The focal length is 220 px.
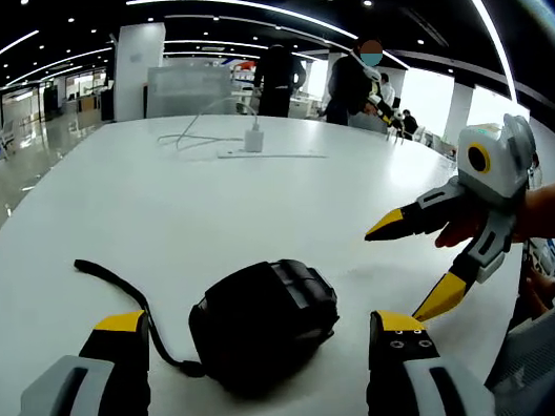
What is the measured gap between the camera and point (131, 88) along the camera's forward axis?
125.24 inches

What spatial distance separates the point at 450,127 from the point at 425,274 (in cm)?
597.5

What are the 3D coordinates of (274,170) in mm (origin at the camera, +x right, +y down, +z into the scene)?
(-5, -76, 452)

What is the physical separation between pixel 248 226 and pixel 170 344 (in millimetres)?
172

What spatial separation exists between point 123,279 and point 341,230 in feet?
0.901

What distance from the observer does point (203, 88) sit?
98.0cm

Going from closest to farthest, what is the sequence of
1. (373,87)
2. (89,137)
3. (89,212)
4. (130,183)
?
(89,212), (130,183), (89,137), (373,87)

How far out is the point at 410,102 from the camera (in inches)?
191.52

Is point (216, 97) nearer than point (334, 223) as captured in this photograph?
No

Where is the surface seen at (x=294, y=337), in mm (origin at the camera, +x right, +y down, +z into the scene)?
(9, 60, 90)

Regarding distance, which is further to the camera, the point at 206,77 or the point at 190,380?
the point at 206,77

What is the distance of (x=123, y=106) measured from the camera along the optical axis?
3249mm

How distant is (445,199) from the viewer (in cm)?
17.2

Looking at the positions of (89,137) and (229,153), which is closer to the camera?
(229,153)

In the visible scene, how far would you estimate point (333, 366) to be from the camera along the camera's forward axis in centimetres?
14.0

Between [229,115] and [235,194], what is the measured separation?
0.910 metres

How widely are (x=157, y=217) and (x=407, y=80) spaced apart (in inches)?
272.23

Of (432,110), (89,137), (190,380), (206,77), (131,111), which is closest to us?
(190,380)

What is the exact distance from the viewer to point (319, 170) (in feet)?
1.621

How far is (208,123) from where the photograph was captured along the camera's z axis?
0.789 meters

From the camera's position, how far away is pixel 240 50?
198.18 inches

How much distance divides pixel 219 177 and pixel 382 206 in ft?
1.013

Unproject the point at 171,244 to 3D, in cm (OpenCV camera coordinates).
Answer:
(-11.8, 4.1, 22.8)
